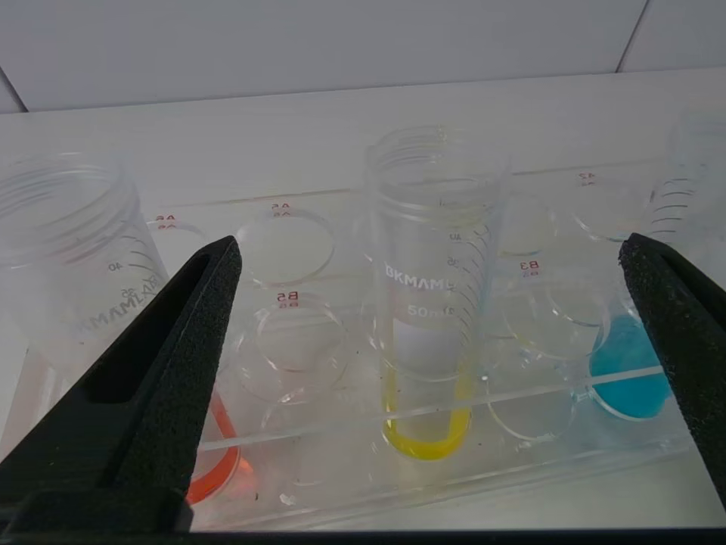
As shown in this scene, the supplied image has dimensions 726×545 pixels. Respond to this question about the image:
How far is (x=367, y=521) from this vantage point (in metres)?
0.169

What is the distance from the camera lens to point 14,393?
7.86 inches

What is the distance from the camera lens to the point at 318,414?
190mm

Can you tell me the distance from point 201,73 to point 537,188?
21.2cm

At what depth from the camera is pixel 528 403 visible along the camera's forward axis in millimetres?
193

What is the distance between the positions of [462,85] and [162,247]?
0.710ft

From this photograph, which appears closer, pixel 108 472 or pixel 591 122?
pixel 108 472

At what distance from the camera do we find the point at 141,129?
0.975 feet

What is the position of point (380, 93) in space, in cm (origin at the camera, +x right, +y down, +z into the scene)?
(1.2, -11.8, 31.9)

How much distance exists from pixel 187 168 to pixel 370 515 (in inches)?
8.05

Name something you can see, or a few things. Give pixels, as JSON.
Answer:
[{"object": "clear plastic tube rack", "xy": [339, 484]}]

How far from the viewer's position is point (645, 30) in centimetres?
30.9

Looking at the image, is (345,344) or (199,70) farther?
(199,70)

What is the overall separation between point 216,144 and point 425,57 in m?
0.141

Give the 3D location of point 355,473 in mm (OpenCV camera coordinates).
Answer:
(-3, 73, 178)

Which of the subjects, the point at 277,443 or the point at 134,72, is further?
the point at 134,72

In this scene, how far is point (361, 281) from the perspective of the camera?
0.753 ft

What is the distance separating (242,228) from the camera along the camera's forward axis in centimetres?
25.0
